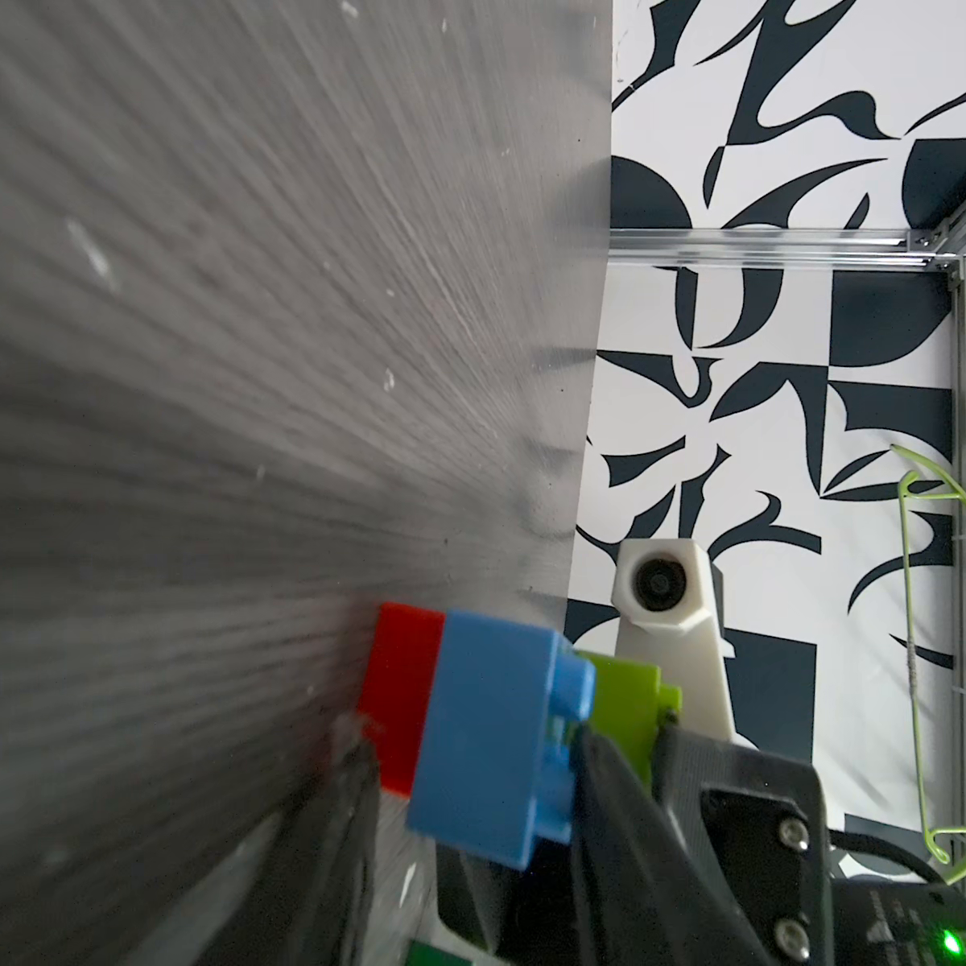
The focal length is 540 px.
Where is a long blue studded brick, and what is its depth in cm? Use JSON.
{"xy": [493, 786], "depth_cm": 8.1}
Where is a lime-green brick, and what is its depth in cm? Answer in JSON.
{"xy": [633, 699], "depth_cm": 12.8}
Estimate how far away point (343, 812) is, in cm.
7.5
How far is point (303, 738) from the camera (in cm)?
8.5
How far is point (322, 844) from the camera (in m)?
0.07
